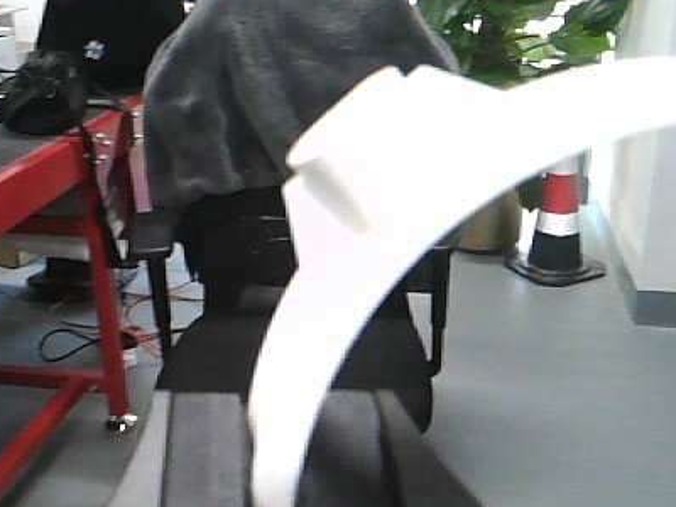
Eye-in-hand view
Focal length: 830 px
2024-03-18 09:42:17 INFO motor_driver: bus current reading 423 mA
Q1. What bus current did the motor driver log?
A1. The motor driver logged a bus current of 423 mA.

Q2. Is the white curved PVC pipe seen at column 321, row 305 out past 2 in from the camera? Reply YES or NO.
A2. YES.

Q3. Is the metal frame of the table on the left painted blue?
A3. No, the table's frame is red.

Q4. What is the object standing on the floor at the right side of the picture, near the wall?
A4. A traffic cone

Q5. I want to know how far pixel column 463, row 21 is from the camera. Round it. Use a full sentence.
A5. Pixel column 463, row 21 appears at a camera distance of 102 in.

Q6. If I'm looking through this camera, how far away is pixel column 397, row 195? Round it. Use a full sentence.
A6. Pixel column 397, row 195 is at a depth of 4 in.

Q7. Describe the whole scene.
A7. A white curved object is held up close to the camera, in front of a black office chair with a grey fuzzy cover draped over its back. A red-framed workbench with cables beneath it stands on the left, and a leafy plant and a traffic cone are behind on the grey floor.

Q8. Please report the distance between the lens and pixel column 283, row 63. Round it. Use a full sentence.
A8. From where the picture was taken, pixel column 283, row 63 is about 64 in away.

